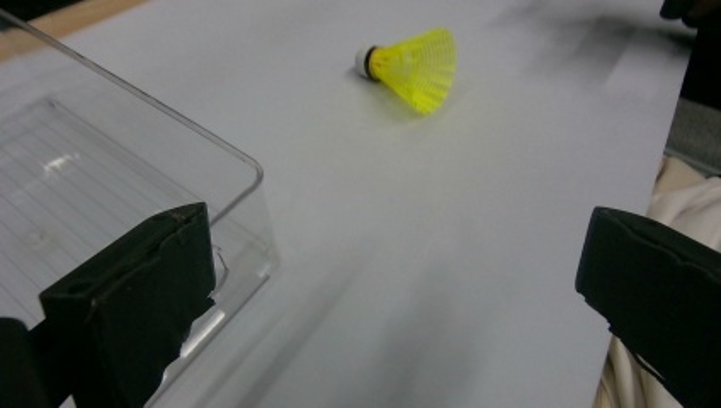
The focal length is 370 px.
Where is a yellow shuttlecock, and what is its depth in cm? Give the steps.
Position in the image: (412, 65)
Edges: (401, 41), (421, 112)
Apparent size = sqrt((421 - 401)^2 + (112 - 41)^2) = 74 px
True size: about 5.6 cm
Distance = focal length * true size / apparent size = 370 * 5.6 / 74 = 28.0 cm
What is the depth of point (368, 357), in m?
0.186
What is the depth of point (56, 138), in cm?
26.4
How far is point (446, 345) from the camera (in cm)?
19.2
